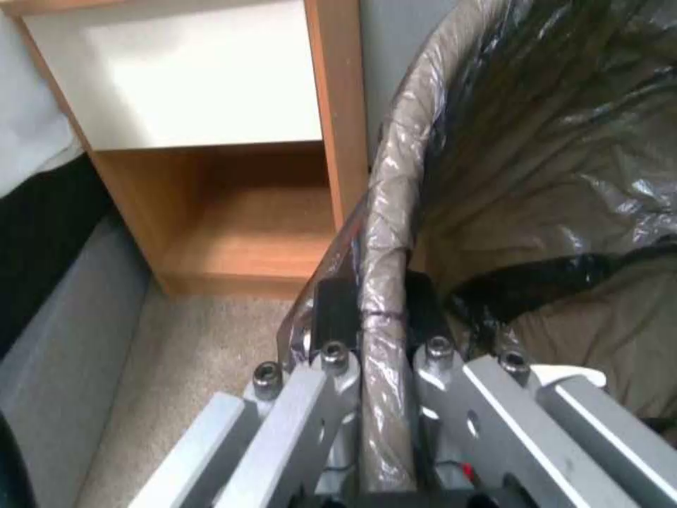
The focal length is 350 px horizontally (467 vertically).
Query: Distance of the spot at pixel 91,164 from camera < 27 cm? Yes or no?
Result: No.
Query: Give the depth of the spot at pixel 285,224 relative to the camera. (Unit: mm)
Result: Roughly 685 mm.
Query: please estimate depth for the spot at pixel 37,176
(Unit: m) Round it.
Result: About 0.47 m.
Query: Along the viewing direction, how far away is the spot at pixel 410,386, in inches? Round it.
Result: I'd say 4 in.
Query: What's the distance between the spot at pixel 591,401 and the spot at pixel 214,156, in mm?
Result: I'd say 822 mm.
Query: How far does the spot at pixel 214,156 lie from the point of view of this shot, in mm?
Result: 801 mm from the camera.
